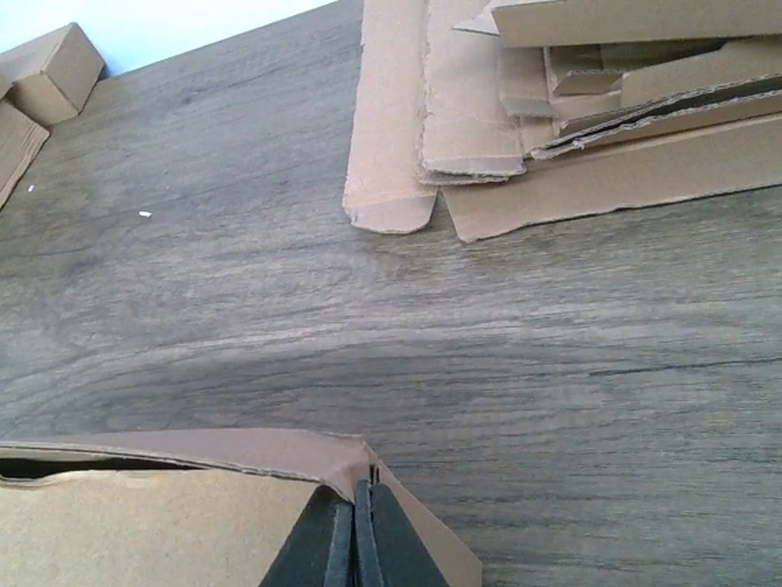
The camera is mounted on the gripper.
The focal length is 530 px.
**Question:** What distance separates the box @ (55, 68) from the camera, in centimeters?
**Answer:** It's roughly 54.2 cm from the lens.

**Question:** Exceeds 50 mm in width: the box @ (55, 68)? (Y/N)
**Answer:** Y

